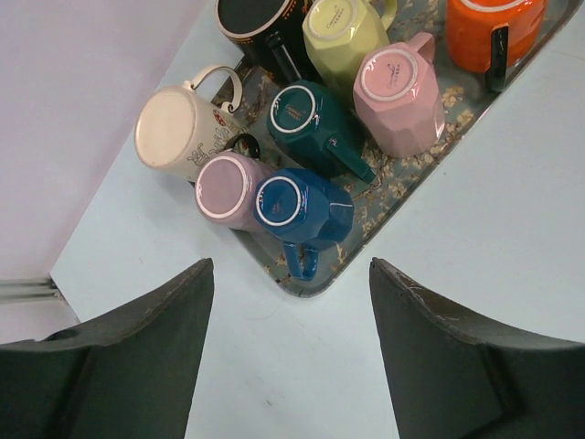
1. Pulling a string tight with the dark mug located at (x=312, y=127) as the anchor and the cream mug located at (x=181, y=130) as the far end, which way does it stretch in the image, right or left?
left
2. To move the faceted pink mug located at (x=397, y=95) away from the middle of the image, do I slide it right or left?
right
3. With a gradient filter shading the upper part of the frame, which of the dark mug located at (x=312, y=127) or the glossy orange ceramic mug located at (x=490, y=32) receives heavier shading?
the glossy orange ceramic mug
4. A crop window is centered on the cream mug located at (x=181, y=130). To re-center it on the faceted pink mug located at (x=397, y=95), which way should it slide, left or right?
right
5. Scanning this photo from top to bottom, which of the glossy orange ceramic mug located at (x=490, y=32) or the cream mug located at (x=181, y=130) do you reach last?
the cream mug
